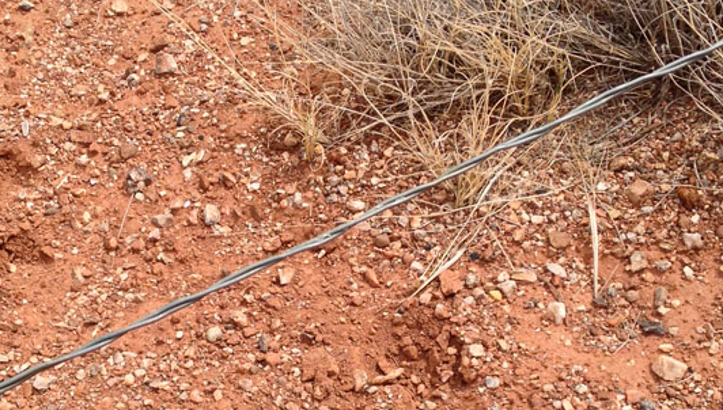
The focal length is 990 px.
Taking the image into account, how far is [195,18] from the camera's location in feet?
10.5

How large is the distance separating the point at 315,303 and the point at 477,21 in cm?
103

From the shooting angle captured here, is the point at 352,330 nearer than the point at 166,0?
Yes

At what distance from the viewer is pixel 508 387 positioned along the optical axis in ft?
8.02

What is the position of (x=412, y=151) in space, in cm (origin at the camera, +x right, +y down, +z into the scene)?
(14, -15, 285)

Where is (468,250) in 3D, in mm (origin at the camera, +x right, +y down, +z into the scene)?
(284, 121, 2688)

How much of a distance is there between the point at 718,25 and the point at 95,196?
185 cm

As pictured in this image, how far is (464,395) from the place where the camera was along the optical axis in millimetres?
2450

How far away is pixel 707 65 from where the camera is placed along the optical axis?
2.90 m

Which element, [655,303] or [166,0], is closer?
[655,303]

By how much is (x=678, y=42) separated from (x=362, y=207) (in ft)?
3.45

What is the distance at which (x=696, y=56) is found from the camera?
221cm

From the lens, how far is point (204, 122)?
2984 mm

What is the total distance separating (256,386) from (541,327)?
2.40ft

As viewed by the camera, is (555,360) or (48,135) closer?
(555,360)

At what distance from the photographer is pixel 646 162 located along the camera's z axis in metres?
2.82

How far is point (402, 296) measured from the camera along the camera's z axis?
2604 millimetres

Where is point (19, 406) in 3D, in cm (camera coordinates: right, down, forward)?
(-86, 51, 245)

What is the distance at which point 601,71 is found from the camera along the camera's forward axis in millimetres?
3028

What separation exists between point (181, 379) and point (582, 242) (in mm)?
1116

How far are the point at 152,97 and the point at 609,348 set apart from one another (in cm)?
153
